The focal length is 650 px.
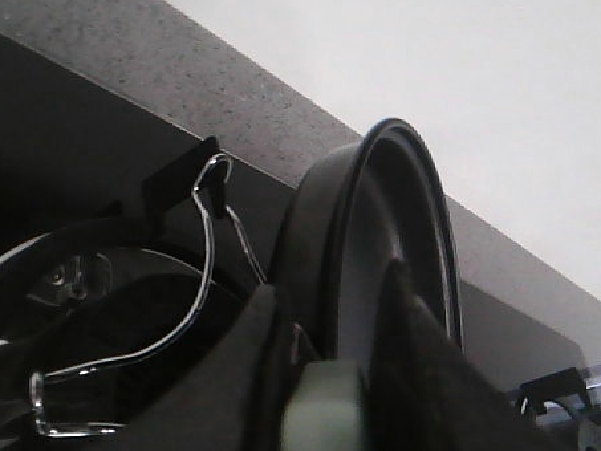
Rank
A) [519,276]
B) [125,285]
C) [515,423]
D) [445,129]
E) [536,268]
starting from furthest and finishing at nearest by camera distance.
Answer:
[536,268]
[519,276]
[445,129]
[125,285]
[515,423]

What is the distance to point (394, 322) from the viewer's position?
0.113 meters

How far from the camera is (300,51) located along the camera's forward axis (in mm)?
465

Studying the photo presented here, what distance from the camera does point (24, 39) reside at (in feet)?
1.058

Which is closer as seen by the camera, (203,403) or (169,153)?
(203,403)

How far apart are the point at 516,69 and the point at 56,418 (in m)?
0.416

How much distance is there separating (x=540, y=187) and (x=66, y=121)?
481mm

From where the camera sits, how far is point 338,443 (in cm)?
9.4

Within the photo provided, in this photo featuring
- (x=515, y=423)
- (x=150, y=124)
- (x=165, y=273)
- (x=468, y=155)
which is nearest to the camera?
(x=515, y=423)

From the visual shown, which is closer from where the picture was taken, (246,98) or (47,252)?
(47,252)

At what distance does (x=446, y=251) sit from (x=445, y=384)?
19.9 cm

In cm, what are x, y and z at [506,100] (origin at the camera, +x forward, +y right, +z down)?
(52.4, 17.0, -10.3)

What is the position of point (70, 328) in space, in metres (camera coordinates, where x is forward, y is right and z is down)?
(0.243, -0.082, 0.036)

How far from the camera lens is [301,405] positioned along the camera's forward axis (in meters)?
0.098

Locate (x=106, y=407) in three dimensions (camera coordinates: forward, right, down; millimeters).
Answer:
(223, -63, 59)

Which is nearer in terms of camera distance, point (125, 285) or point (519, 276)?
point (125, 285)

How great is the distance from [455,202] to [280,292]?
553mm

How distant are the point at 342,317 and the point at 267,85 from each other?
0.941 feet

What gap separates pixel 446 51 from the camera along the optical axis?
0.472 metres

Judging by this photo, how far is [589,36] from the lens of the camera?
0.467m

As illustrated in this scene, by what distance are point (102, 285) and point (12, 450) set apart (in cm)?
7.5

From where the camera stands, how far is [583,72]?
0.501m

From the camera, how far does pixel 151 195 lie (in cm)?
30.4
